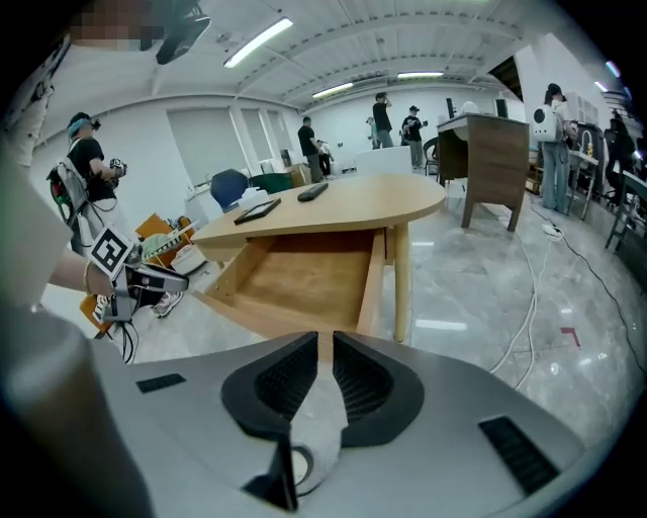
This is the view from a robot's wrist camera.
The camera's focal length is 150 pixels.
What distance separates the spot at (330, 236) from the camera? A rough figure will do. 40 cm
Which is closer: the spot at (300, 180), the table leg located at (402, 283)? The table leg located at (402, 283)
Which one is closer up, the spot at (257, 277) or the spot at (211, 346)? The spot at (257, 277)
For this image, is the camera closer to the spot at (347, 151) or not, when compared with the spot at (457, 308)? No
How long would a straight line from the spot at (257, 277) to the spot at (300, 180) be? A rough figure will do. 401 cm
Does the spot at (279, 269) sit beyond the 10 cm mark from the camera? Yes
